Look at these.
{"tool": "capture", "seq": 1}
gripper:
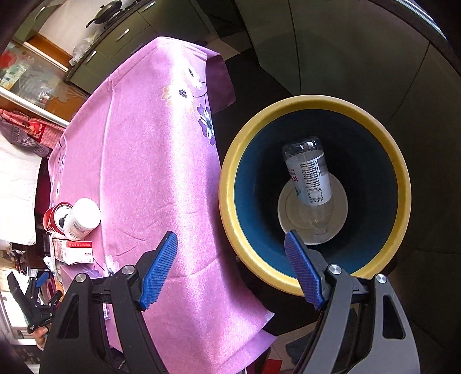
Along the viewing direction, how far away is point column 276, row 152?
25.8 centimeters
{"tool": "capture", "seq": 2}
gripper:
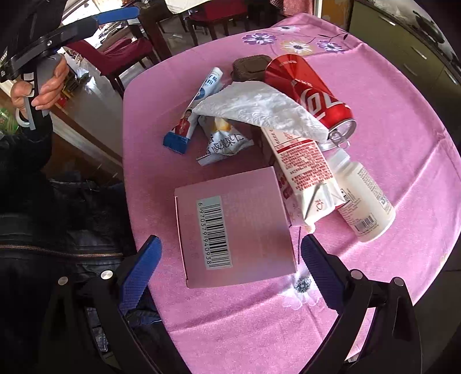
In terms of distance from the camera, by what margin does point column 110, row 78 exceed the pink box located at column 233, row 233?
90.1 centimeters
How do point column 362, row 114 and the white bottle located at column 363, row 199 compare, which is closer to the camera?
The white bottle located at column 363, row 199
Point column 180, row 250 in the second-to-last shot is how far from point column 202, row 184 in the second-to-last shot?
8.1 centimeters
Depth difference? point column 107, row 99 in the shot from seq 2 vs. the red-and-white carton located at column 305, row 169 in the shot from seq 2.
143.6 centimeters
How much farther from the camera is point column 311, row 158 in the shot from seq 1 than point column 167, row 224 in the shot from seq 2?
3.1 centimeters
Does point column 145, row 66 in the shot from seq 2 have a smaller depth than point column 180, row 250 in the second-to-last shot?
No
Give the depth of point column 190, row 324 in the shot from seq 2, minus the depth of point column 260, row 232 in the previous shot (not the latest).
-9.8 centimeters
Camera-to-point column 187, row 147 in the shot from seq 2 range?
20.8 centimeters
